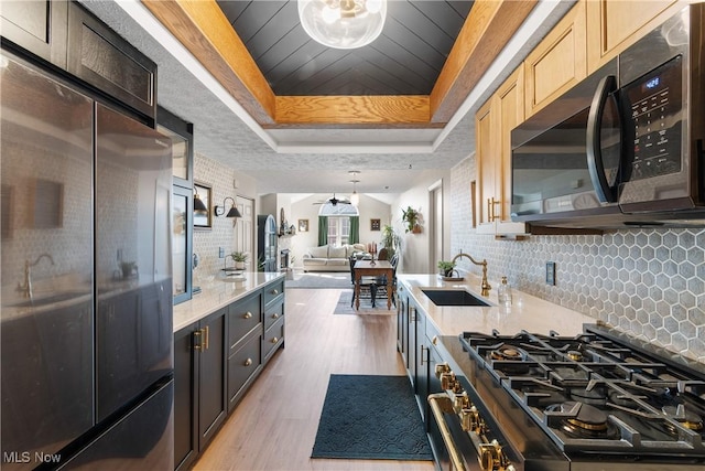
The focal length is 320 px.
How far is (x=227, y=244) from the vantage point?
145 inches

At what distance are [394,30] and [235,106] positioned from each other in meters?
1.10

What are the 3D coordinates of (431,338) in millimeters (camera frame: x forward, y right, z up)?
(1696, 417, -543)

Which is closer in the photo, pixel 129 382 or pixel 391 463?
pixel 129 382

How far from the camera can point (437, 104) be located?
220 cm

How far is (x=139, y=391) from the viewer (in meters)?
1.20

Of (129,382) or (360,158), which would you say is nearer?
(129,382)

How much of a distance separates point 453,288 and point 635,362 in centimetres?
156

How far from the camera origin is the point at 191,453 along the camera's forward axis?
5.63 feet

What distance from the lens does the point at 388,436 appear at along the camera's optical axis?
2.06 metres

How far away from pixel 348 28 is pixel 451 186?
323cm

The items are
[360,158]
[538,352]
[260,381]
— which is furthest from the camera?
[360,158]

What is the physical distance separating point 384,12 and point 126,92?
1.09 meters

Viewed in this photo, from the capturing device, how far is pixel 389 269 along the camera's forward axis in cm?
526

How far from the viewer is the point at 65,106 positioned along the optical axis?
0.89 metres

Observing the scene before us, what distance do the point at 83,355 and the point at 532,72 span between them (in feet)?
6.53

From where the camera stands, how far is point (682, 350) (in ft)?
3.52

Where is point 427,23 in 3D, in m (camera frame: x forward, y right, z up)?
(1.67, 0.39, 1.10)

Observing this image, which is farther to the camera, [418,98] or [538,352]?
[418,98]

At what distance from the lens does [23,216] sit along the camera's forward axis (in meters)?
0.78

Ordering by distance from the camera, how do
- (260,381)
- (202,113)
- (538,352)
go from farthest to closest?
(260,381)
(202,113)
(538,352)

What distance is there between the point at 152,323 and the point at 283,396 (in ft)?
5.28

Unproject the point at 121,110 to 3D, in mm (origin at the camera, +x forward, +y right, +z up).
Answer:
(1301, -938, 506)
